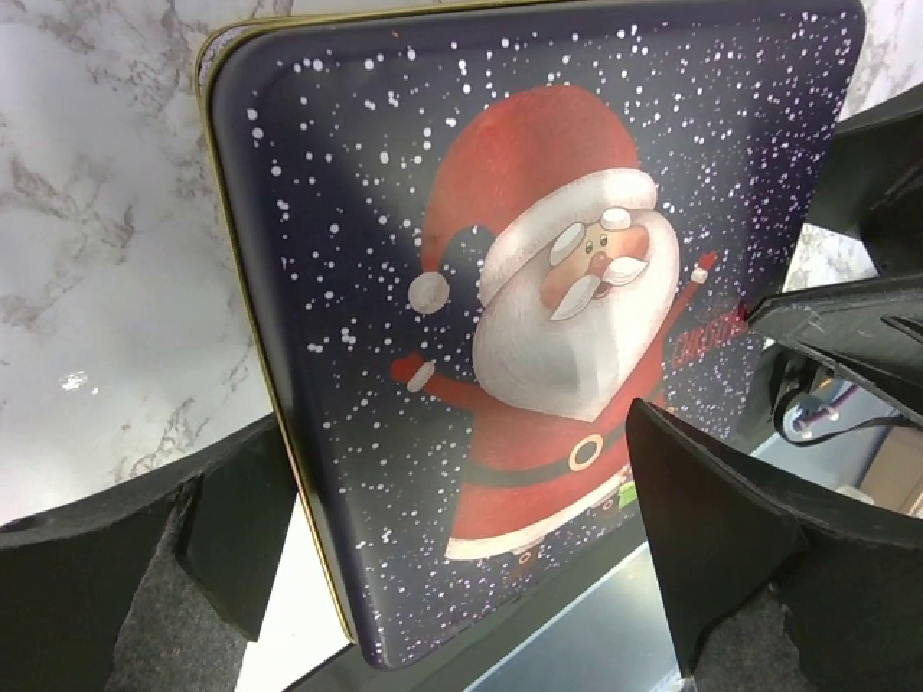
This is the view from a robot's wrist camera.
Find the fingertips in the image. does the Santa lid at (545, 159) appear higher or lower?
Higher

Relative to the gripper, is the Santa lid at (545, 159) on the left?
No

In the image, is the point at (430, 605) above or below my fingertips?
Below

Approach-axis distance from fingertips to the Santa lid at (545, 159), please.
About 0.8 inches

